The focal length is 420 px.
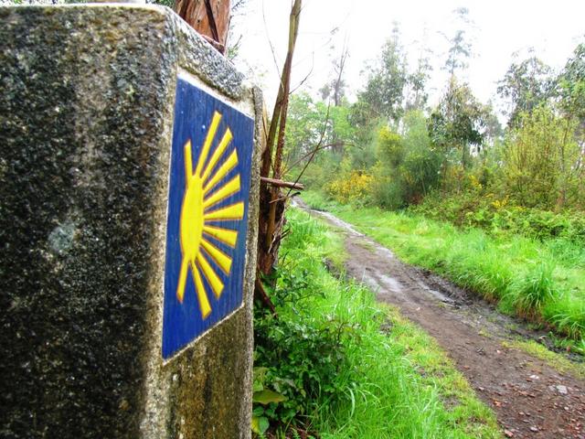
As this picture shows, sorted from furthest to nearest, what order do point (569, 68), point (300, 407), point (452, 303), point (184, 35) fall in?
point (569, 68) > point (452, 303) > point (300, 407) > point (184, 35)

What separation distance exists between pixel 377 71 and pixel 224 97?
2867cm

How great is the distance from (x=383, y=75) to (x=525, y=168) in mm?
18081

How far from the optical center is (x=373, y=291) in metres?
5.58

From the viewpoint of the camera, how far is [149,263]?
31.8 inches

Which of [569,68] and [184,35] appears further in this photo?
[569,68]

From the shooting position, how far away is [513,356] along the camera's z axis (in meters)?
4.20

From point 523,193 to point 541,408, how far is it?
799 cm

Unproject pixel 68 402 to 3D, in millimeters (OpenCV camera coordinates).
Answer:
(-405, 331, 764)

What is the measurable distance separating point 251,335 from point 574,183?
32.9 feet

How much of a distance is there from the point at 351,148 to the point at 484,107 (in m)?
10.5

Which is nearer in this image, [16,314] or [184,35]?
[16,314]

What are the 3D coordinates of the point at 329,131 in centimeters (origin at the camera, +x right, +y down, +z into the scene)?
(262, -624, 2991)

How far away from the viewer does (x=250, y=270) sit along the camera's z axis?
1491 millimetres

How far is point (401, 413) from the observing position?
2496mm

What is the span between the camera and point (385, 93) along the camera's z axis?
26.2 metres

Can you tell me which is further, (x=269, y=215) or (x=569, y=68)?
(x=569, y=68)

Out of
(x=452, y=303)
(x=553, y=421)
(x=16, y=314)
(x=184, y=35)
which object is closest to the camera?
(x=16, y=314)

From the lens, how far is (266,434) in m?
2.08

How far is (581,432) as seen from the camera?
9.99 feet

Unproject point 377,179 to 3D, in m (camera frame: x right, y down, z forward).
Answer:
(3.21, -1.49, 15.89)

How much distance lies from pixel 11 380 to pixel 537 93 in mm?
23522

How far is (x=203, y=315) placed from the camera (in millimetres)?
1061
